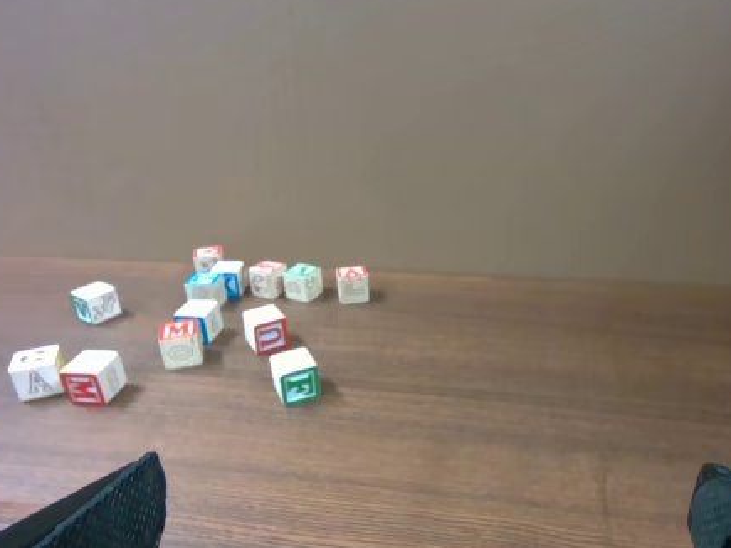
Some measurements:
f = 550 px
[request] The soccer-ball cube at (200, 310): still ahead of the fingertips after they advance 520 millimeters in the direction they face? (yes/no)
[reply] no
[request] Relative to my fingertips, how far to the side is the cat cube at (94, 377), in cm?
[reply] Probably 25.2 centimeters left.
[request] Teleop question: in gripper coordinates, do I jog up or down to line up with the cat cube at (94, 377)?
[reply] In the gripper's own frame, pointing straight at the cat cube at (94, 377) requires the gripper to move down.
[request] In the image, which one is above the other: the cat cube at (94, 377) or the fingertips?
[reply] The cat cube at (94, 377) appears above the fingertips in the image.
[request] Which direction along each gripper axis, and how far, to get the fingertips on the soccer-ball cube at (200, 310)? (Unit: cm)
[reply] Go 20.9 centimeters left, 15.1 centimeters down and 36.8 centimeters forward.
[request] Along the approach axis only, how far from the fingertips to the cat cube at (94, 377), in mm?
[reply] About 268 millimeters, forward only.
